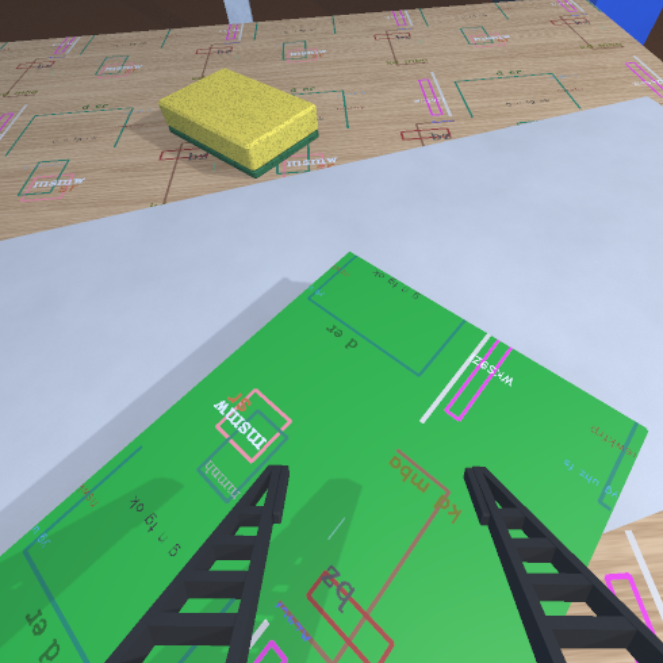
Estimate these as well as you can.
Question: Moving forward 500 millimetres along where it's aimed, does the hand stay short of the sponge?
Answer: no

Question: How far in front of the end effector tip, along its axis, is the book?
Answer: 7 millimetres

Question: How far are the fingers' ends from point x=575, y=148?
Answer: 301 millimetres

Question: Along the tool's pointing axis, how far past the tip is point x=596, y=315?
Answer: 103 millimetres

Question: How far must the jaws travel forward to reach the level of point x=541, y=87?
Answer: 320 millimetres

